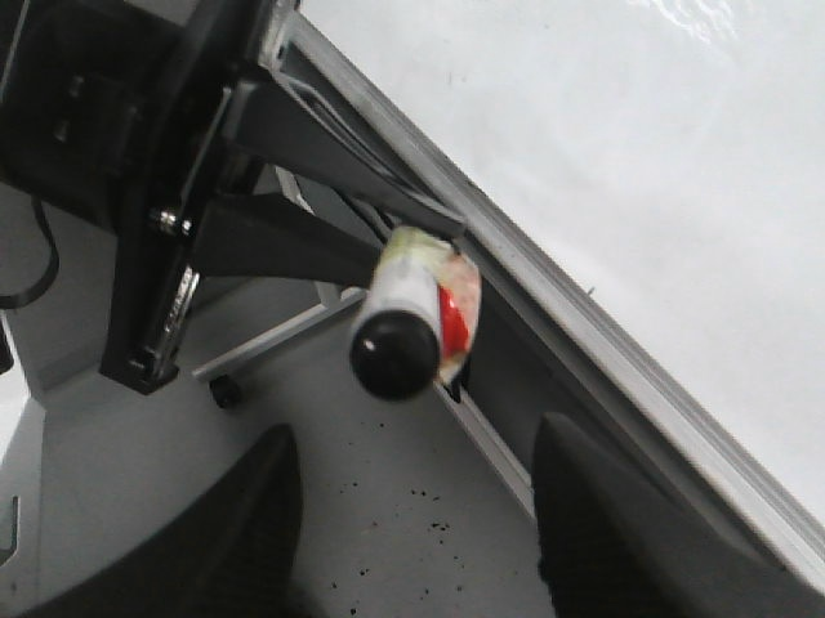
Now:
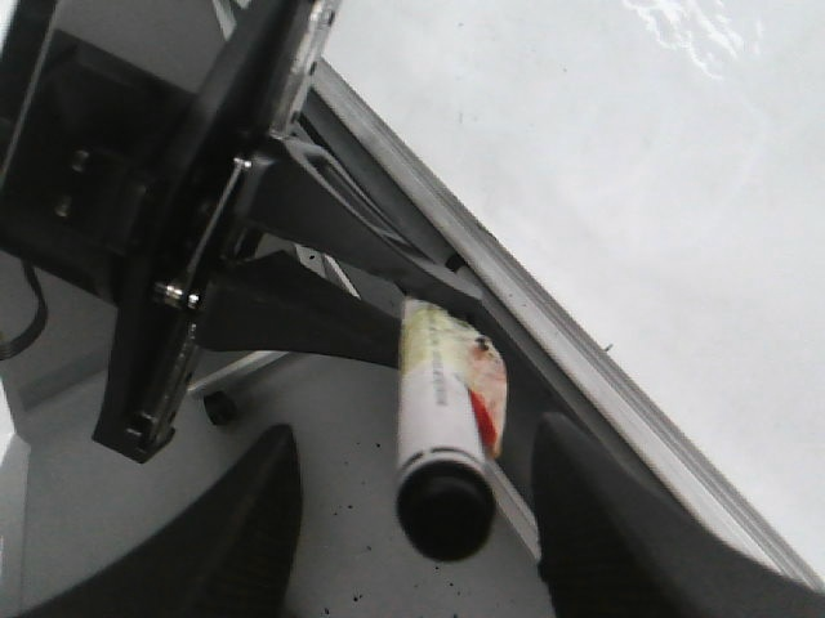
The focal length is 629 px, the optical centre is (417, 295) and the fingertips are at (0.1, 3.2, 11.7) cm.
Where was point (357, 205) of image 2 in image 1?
[346, 139]
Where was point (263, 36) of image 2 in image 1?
out of view
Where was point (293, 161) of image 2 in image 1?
[278, 87]
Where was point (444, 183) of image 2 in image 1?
[435, 144]
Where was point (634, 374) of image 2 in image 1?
[617, 315]
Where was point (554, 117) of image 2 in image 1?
[538, 72]
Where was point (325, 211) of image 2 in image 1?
[313, 139]
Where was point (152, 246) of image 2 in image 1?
[147, 172]
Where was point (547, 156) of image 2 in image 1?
[532, 110]
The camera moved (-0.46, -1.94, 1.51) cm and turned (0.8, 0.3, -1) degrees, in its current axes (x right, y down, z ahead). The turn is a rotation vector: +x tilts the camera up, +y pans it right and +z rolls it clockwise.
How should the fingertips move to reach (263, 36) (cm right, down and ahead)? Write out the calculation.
Same point in image 1: out of view, so can't triangulate
Depth by eye: about 17.0 cm
Right of the camera = (x - centre x) * depth / focal length = (263 - 417) * 17.0 / 629 = -4.2 cm
Down from the camera = (y - centre y) * depth / focal length = (36 - 295) * 17.0 / 629 = -7.0 cm
From the fingertips = (right, down, depth) - fingertips = (-4.2, -7.0, 17.0) - (0.1, 3.2, 11.7) = (-4.3, -10.2, 5.3) cm
Between the fingers? no
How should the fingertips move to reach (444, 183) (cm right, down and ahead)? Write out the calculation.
Same point in image 1: (435, 144)
Lens distortion: small
Corrected for the turn = (435, 144) rotated by (-0.8, -0.3, 1) degrees = (434, 154)
Disparity in y = 154 - 183 = -29 px
Pixels from centre = 154 - 295 = -141 px
Depth = (focal length * move down - pixels from centre * move ahead) / disparity = (629 * (-1.94) - (-141) * 1.51) / (-29) = (-1220.26 - (-212.91)) / (-29) = -1007.35 / (-29) = 34.7 cm
Right of the camera = (x - centre x) * depth / focal length = (444 - 417) * 34.7 / 629 = 1.5 cm
Down from the camera = (y - centre y) * depth / focal length = (183 - 295) * 34.7 / 629 = -6.2 cm
From the fingertips = (right, down, depth) - fingertips = (1.5, -6.2, 34.7) - (0.1, 3.2, 11.7) = (1.4, -9.4, 23.0) cm
Between the fingers? no
